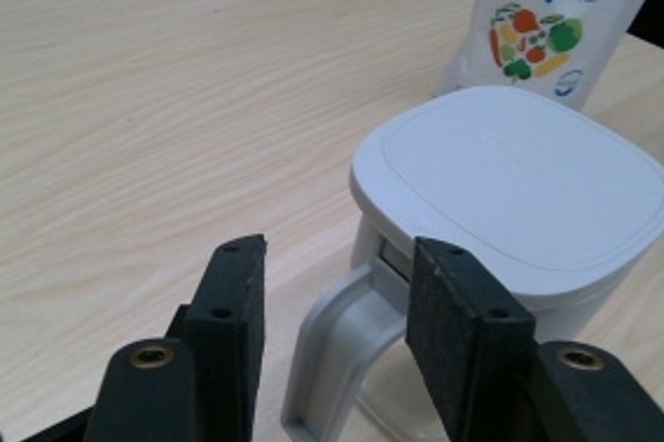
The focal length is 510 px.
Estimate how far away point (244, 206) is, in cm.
29.0
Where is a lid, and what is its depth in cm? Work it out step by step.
Location: (494, 174)
Endpoints: (374, 133), (644, 247)
Size in the image = sqrt((644 - 374)^2 + (247 - 133)^2) = 293 px
Physical size ≈ 7.6 cm
Depth = focal length * physical size / size in the image = 510 * 7.6 / 293 = 13.2 cm
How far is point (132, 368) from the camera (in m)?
0.073
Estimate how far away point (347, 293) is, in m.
0.143
